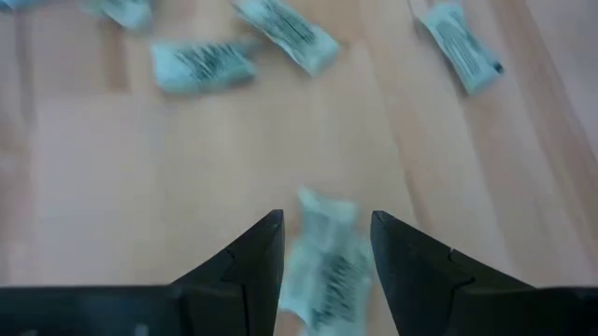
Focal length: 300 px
Compute the depth of pixel <471, 150> in camera coordinates. Measure in mm. Digits only.
=> 169
Is it pixel <573, 31> or pixel <568, 259> that's farther from the camera?
=> pixel <573, 31>
Looking at this photo, is pixel <497, 68> or pixel <201, 196> farther from where the picture was taken?
=> pixel <497, 68>
If I drew a straight line from pixel <573, 31> to pixel <568, 259>, how long would it be (mm)? Digits only.
=> 150
From where this photo was taken, how far away is pixel <367, 49> (mm)? Digits only.
=> 174
How far does the camera sit from pixel <206, 92> (mm)? Digits only.
=> 154
